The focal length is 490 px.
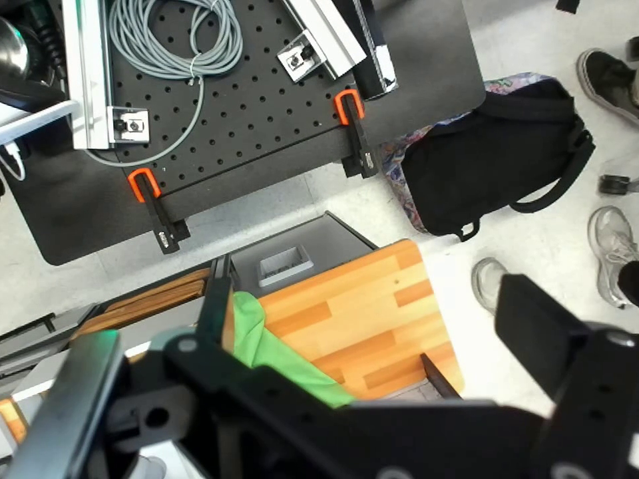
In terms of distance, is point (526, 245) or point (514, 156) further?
point (526, 245)

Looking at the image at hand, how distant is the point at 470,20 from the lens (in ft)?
4.301

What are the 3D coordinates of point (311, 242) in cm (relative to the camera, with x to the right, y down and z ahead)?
(-1.8, 0.7, 108.8)

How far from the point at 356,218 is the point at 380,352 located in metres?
0.605

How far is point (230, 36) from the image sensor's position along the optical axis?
1.836ft

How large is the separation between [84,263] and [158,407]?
1366 millimetres

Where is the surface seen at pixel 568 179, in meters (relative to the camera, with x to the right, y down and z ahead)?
(0.583, -0.142, 1.200)

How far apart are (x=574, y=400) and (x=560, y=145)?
4.078 ft

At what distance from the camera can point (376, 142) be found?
0.639 meters

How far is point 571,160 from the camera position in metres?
1.186

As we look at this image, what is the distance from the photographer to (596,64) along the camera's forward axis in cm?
134.1

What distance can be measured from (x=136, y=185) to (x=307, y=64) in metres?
0.254

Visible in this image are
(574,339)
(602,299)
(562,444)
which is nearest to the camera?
(562,444)

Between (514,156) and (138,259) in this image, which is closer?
(514,156)

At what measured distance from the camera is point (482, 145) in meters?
1.191

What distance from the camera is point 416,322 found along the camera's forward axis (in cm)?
83.8

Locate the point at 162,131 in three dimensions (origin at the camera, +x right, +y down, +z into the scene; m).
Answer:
(-0.193, -0.133, 0.586)

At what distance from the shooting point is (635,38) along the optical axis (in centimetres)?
135.8

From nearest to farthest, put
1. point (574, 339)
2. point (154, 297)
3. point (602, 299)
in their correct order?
point (574, 339) → point (154, 297) → point (602, 299)

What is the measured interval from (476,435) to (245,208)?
1290 mm

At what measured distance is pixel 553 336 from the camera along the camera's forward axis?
0.425 ft

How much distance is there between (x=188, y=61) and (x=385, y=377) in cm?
59.4

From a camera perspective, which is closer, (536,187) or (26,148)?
(26,148)
